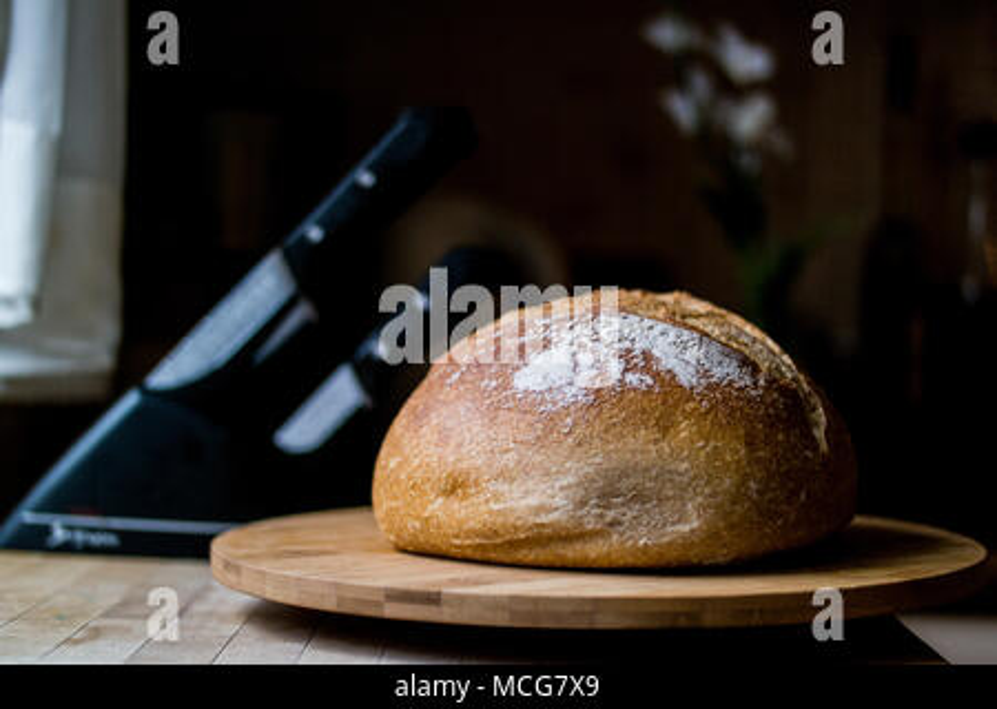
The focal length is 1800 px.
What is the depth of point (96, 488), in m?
0.995
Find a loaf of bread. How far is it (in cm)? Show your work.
Location: (612, 442)
Edges: (382, 450), (847, 437)
Span in pixels = sqrt((847 - 382)^2 + (450 - 437)^2) = 465 px
Real span: about 21.4 cm
Distance = focal length * real span / span in pixels = 1800 * 21.4 / 465 = 82.8 cm
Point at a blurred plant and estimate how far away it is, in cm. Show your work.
Location: (734, 151)
Edges: (687, 18), (783, 324)
Span in pixels = sqrt((783 - 687)^2 + (324 - 18)^2) = 321 px
Real span: about 28.9 cm
Distance = focal length * real span / span in pixels = 1800 * 28.9 / 321 = 162.1 cm
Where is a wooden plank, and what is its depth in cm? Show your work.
Location: (590, 594)
Edges: (218, 574), (975, 581)
Span in pixels = sqrt((975 - 218)^2 + (581 - 574)^2) = 757 px
Real span: about 33.2 cm
Distance = focal length * real span / span in pixels = 1800 * 33.2 / 757 = 78.9 cm
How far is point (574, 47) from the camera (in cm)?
220.7
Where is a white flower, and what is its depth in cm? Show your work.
Location: (743, 56)
Edges: (716, 38), (769, 76)
Span in pixels = sqrt((769 - 716)^2 + (76 - 38)^2) = 65 px
Real span: about 5.7 cm
Distance = focal length * real span / span in pixels = 1800 * 5.7 / 65 = 157.8 cm
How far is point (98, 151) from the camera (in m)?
1.076
